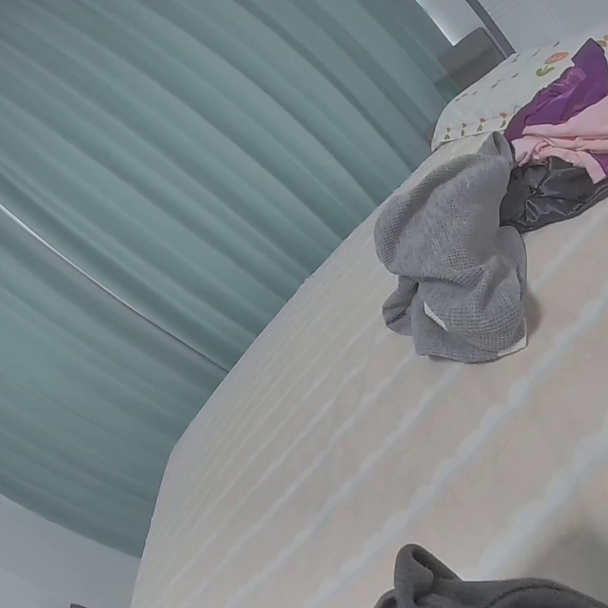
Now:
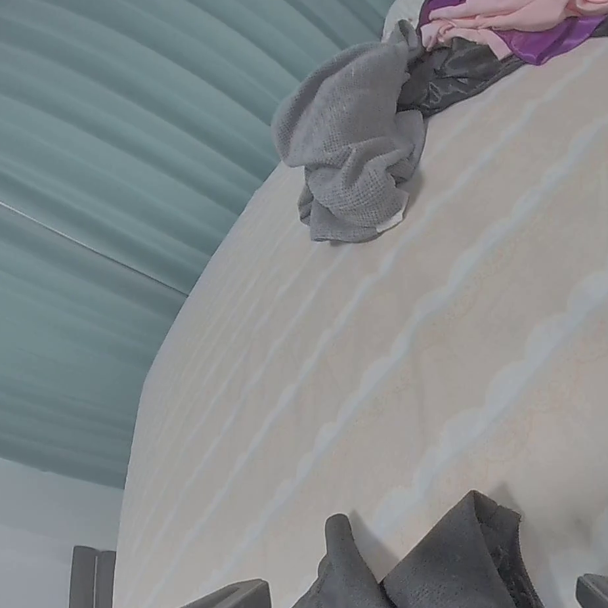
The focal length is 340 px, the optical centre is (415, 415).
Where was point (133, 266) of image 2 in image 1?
[173, 335]
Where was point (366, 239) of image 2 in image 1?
[482, 361]
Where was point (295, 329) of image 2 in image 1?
[397, 447]
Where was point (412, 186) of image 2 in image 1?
[526, 310]
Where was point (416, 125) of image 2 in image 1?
[516, 243]
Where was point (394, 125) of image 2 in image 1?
[498, 242]
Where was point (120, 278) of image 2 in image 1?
[158, 345]
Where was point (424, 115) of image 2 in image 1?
[519, 232]
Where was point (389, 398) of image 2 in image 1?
[553, 549]
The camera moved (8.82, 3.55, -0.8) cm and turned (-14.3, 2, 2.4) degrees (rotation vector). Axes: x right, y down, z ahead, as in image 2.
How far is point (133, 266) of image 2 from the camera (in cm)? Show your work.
Same point in image 1: (173, 335)
Lens distortion: too large to triangulate
Depth ≈ 114.9 cm
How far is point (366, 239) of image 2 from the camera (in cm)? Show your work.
Same point in image 1: (482, 361)
Lens distortion: too large to triangulate
Depth ≈ 27.4 cm
